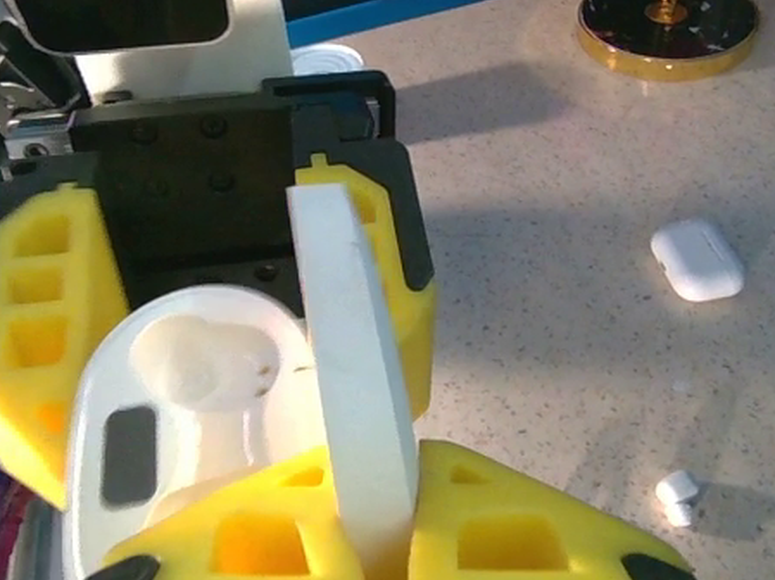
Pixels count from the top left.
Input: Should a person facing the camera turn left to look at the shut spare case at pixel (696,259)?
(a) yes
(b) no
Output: (a) yes
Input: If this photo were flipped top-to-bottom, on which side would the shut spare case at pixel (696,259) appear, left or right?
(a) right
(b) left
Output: (a) right
